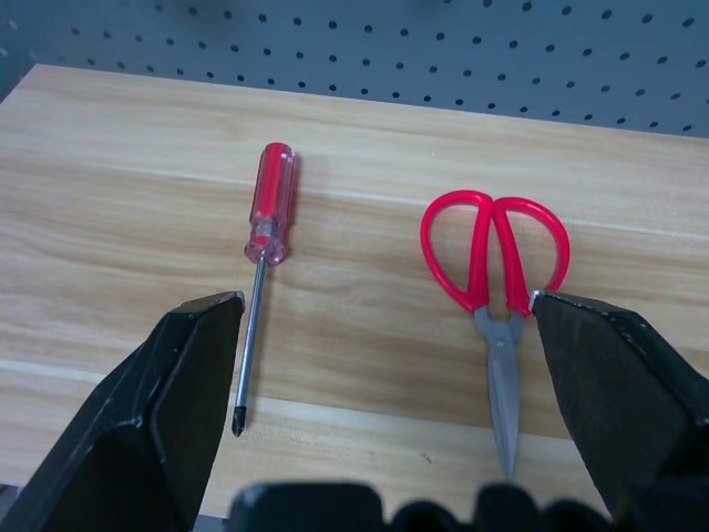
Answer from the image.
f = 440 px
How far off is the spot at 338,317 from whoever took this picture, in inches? 9.5 inches
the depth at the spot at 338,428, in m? 0.214 meters
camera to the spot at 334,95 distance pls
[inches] 13.4 inches
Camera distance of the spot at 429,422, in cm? 21.6 centimeters
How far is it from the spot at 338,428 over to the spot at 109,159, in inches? 9.4 inches
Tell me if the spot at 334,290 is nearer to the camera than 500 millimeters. Yes
